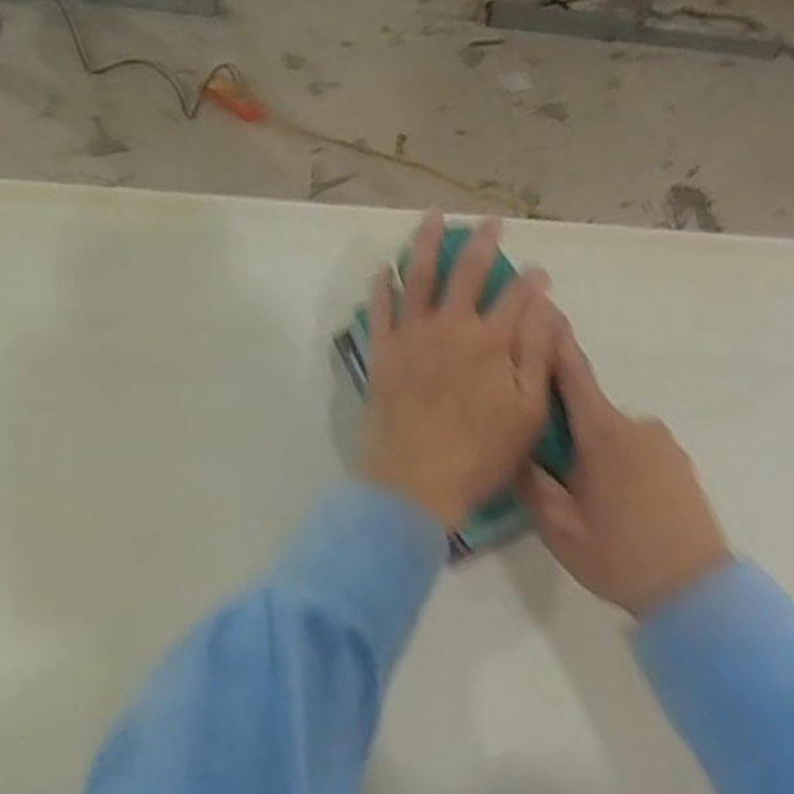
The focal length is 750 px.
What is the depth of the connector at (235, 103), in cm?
175.8
